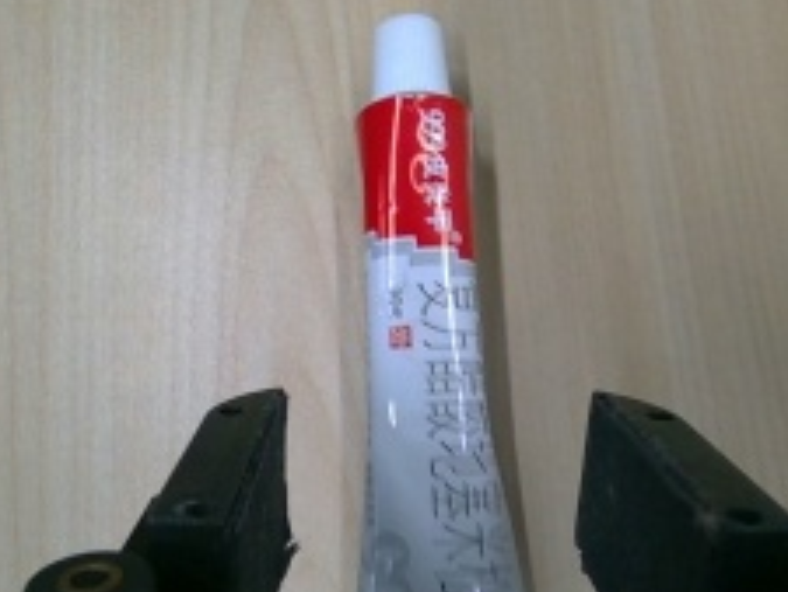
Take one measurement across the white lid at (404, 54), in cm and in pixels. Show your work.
Physical size: about 1.2 cm
Endpoints: (377, 56), (444, 53)
Apparent size = sqrt((444 - 377)^2 + (56 - 53)^2) = 67 px
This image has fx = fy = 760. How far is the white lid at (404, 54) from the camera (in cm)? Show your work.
Distance = focal length * physical size / apparent size = 760 * 1.2 / 67 = 13.6 cm
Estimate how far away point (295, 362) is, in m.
0.151
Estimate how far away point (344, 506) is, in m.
0.145
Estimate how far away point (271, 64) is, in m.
0.162
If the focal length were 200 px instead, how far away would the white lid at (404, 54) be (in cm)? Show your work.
Distance = focal length * physical size / apparent size = 200 * 1.2 / 67 = 3.6 cm
